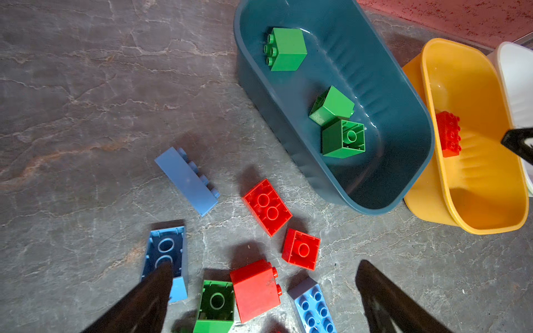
If things can only be pushed rightward in the camera's view, which of the green brick at (343, 136) or the blue brick at (182, 171) should be pushed to widen the gap between them?
Answer: The green brick.
Is the blue brick at (182, 171) closer to the image's right edge than to its left edge?
Answer: No.
